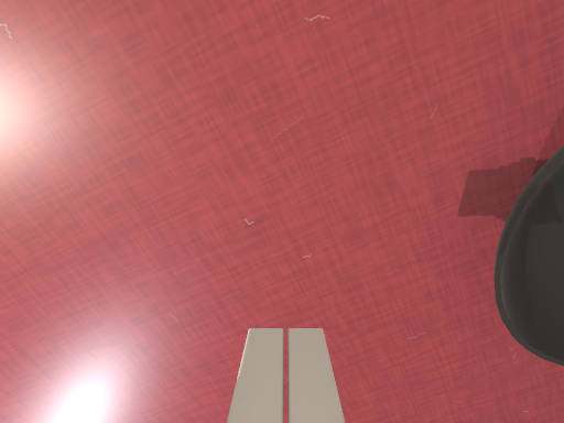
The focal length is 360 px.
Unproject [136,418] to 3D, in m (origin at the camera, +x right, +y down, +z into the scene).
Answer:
(-0.098, 0.138, 0.243)

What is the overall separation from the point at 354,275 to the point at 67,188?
0.513 feet

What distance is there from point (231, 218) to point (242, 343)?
0.08 m

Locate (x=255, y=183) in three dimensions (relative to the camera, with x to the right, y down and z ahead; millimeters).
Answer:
(-14, -14, 181)

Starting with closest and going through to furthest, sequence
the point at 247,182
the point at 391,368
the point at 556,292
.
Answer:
the point at 247,182
the point at 556,292
the point at 391,368

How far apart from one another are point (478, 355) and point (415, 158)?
14.4cm

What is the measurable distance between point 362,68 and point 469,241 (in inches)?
4.39

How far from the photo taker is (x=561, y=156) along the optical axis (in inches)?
5.81

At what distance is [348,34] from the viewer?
0.513ft

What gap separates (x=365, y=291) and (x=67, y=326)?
17.4 centimetres

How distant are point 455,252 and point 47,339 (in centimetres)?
24.1

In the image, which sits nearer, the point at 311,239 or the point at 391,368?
the point at 311,239

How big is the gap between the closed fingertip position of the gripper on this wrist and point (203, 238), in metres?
0.11

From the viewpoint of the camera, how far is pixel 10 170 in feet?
0.57

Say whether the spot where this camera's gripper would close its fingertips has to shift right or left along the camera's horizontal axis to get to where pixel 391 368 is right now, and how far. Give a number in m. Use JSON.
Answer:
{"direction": "right", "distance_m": 0.070}

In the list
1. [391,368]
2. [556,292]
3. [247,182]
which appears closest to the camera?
[247,182]

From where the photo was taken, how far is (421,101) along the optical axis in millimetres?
169

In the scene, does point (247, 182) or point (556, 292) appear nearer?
point (247, 182)

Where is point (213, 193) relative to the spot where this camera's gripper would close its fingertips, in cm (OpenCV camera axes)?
(-3.6, -4.8, 8.7)

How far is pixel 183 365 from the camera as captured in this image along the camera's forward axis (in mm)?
226

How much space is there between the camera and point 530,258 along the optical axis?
0.20 meters

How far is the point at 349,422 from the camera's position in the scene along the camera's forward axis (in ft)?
0.83

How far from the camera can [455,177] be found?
0.605ft

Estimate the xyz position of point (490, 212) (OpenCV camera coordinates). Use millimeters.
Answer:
(111, 0, 193)

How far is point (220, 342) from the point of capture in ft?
0.72
